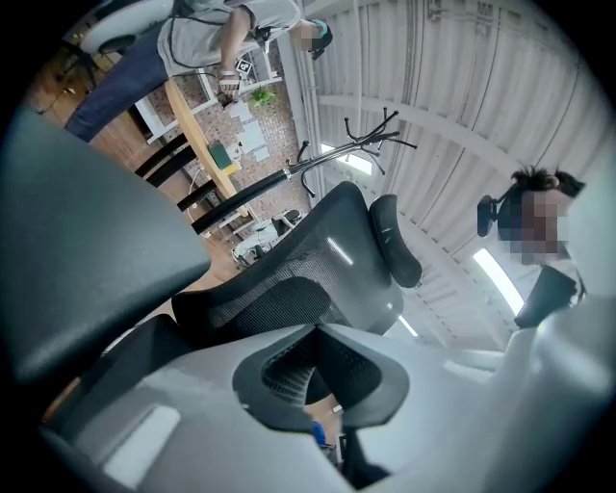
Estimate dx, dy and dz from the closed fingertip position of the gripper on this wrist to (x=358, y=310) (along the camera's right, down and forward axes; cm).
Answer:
(12.5, 12.2, 28.1)

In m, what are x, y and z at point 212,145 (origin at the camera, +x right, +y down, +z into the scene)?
(-0.537, -0.560, 0.594)

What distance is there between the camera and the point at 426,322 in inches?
105.62

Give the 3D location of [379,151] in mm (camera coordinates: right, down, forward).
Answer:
(1078, -1566, 1944)

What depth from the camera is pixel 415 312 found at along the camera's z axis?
2.98 meters

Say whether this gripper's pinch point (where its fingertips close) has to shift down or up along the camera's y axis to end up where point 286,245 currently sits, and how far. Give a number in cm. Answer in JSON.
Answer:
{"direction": "up", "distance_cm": 6.2}

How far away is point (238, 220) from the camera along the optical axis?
9.851ft

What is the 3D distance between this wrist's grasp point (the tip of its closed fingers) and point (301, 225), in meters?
0.20

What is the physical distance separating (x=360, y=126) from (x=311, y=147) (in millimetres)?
1165

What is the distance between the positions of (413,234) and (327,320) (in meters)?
2.55

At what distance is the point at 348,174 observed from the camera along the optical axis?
8.637 feet

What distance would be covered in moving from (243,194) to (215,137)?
2.60 m

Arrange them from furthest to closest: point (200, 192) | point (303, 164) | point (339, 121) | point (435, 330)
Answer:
1. point (435, 330)
2. point (339, 121)
3. point (200, 192)
4. point (303, 164)

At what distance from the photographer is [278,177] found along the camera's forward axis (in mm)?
497

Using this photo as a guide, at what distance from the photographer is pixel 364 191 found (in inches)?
107.93

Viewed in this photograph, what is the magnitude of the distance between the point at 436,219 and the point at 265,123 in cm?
331.7

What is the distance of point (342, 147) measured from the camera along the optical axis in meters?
0.55

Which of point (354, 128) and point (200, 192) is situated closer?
point (200, 192)

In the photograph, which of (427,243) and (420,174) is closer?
(420,174)

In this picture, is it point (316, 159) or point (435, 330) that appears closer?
point (316, 159)

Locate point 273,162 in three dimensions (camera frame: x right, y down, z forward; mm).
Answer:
(-804, -1840, 2739)

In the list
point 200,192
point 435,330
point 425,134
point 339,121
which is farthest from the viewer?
point 435,330

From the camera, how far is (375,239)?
0.43 metres

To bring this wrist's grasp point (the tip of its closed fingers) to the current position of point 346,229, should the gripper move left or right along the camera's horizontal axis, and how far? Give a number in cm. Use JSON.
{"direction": "right", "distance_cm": 7.4}

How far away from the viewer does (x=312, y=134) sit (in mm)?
2420

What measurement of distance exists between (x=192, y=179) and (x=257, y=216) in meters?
1.66

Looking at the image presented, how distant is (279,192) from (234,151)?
108.68 inches
